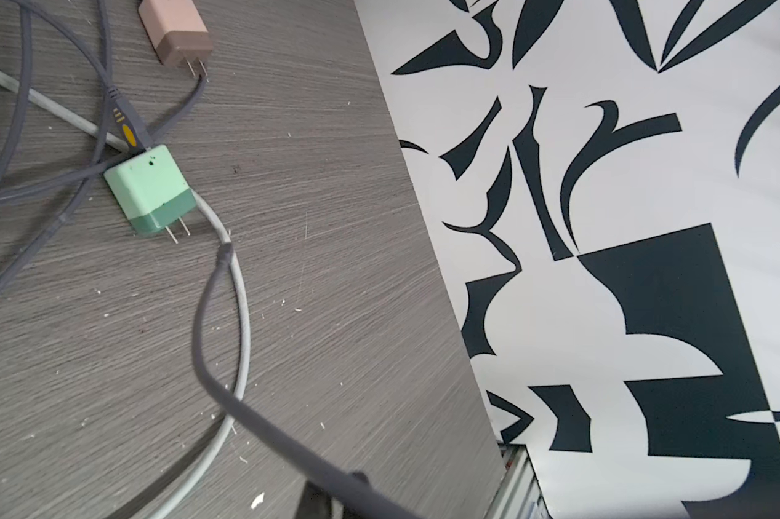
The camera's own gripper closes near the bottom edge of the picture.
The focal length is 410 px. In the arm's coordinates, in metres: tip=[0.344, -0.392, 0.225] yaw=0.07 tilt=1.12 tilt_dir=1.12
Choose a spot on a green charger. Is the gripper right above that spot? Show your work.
Green charger: pixel (148, 184)
Going straight down, the gripper lands at: (61, 482)
Error right in the image: about 0.002 m
Error up in the image: about 0.164 m
Image right, in the arm's axes = (cos(yaw), sin(yaw)) = (cos(0.07), sin(0.07)) = (0.998, 0.070)
Image up, in the arm's axes = (-sin(yaw), cos(yaw)) = (-0.070, 0.998)
Move = error right * image right + error up * image up = 0.002 * (0.998, 0.070) + 0.164 * (-0.070, 0.998) = (-0.009, 0.164) m
New position = tip + move = (0.344, -0.392) + (-0.009, 0.164) = (0.335, -0.228) m
Length of the move = sqrt((-0.009)^2 + 0.164^2) = 0.164 m
Lined up (within 0.02 m)? 0.164 >= 0.02, so no
